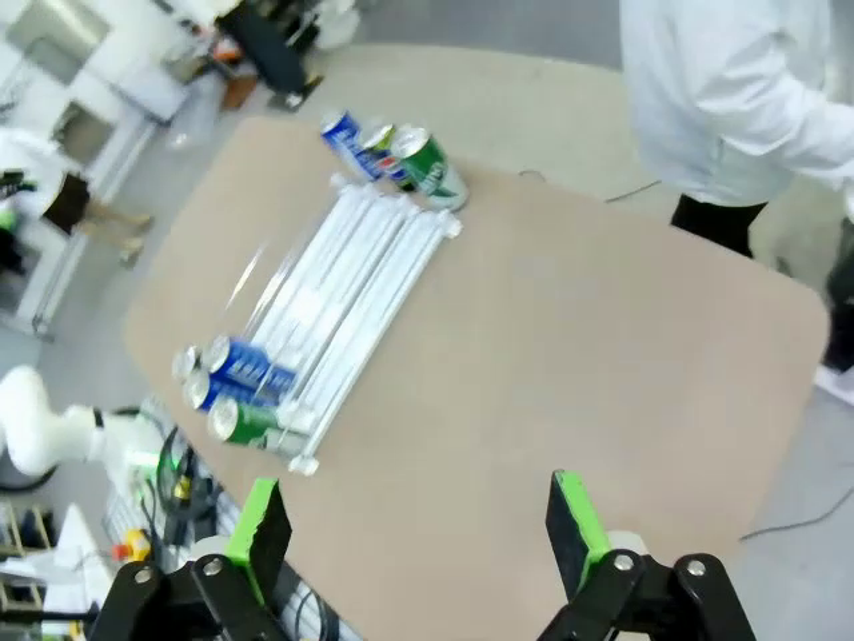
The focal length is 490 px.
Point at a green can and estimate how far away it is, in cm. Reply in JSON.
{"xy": [437, 179], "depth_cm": 58.4}
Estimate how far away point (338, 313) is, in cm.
67.1
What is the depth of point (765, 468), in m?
0.383
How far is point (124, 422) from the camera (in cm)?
93.1
